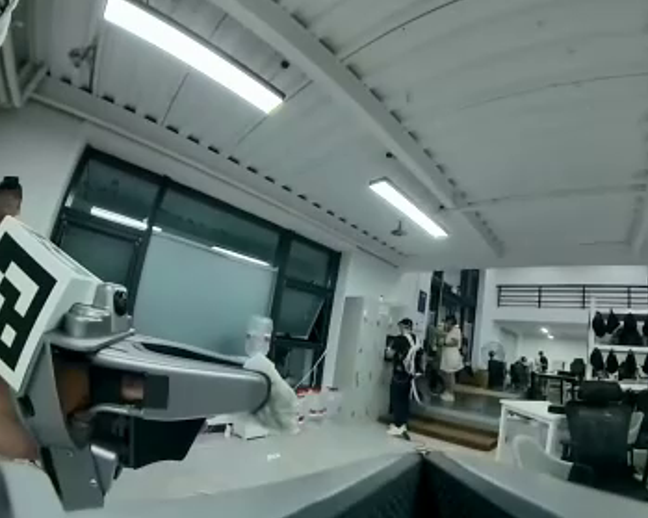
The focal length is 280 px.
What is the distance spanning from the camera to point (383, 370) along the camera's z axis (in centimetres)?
392.6

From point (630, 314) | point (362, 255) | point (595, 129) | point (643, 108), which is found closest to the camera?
point (643, 108)

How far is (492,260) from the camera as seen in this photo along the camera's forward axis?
3.724m

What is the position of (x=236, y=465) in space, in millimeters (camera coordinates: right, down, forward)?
(-876, 1687, 2109)

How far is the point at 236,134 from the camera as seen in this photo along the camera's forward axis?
2797mm

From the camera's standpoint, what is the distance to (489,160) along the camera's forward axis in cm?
214.7

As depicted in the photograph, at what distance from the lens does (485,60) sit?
4.484 feet

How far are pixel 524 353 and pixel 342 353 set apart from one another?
5.391m

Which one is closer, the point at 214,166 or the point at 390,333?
the point at 214,166

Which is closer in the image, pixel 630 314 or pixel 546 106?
pixel 546 106

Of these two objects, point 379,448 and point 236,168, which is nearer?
point 379,448

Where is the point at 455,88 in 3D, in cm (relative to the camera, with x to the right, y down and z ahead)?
(77.0, -117.5, 164.2)

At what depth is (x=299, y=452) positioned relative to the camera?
248.4cm

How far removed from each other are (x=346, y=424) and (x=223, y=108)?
3791 millimetres

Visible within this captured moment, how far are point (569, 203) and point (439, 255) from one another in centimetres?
238.6

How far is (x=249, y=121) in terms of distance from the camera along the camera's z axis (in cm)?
257.6

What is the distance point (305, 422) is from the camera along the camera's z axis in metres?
3.234

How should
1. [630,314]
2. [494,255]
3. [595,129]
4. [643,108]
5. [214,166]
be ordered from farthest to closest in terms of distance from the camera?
1. [494,255]
2. [214,166]
3. [630,314]
4. [595,129]
5. [643,108]

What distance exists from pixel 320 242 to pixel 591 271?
6073 mm

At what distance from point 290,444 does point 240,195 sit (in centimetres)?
282.9

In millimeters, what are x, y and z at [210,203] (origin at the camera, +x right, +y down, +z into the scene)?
(-1397, -694, 3643)

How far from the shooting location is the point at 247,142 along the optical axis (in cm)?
288.1

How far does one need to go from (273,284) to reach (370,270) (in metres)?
1.549
